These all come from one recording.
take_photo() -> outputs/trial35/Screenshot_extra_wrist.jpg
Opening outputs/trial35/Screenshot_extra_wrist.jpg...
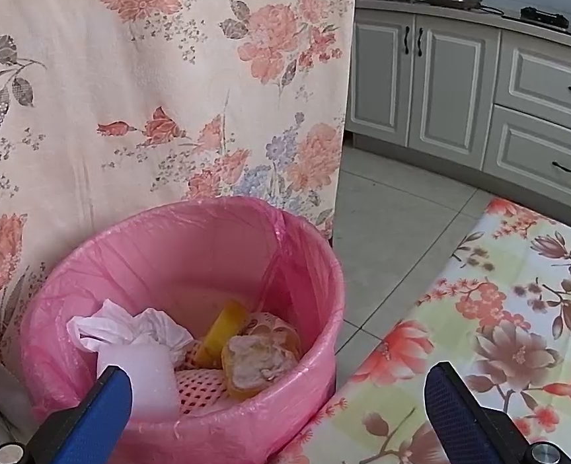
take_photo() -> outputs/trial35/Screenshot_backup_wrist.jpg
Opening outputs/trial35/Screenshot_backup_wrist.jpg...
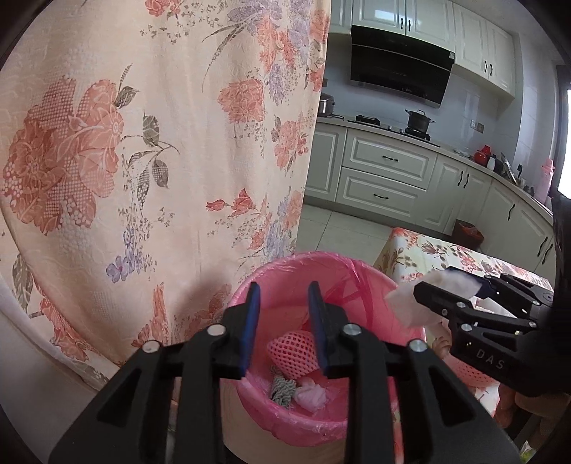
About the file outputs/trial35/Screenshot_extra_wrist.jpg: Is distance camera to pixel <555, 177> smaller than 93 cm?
No.
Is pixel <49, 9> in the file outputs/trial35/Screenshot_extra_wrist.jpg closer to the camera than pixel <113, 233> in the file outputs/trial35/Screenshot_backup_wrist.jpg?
No.
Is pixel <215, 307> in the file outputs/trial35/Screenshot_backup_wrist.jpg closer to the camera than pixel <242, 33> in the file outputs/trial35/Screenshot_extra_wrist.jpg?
Yes.
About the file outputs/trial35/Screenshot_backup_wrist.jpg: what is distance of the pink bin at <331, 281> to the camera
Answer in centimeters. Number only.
32.2
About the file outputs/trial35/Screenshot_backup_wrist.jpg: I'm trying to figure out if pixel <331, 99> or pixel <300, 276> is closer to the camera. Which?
pixel <300, 276>
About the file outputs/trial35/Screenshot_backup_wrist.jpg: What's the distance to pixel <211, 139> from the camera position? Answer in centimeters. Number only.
23.4
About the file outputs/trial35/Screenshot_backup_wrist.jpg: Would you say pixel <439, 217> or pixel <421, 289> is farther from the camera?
pixel <439, 217>
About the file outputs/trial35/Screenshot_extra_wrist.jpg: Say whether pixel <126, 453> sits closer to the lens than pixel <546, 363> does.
Yes.
